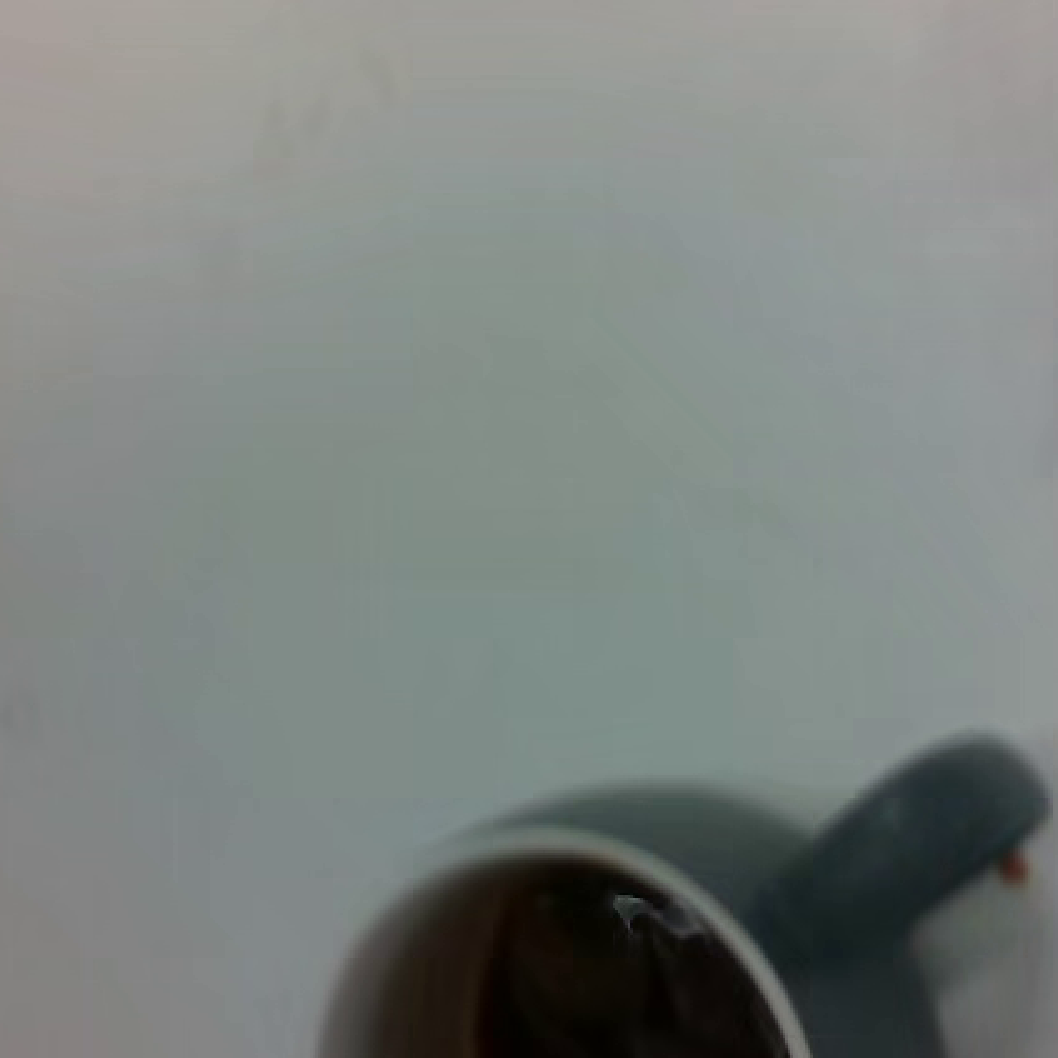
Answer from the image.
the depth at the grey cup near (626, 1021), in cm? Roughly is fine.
29
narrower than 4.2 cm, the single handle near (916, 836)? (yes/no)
Yes.
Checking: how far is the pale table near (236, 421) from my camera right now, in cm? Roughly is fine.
35
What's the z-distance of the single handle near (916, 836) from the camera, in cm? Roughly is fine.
22
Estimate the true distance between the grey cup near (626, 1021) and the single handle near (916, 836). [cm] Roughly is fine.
9
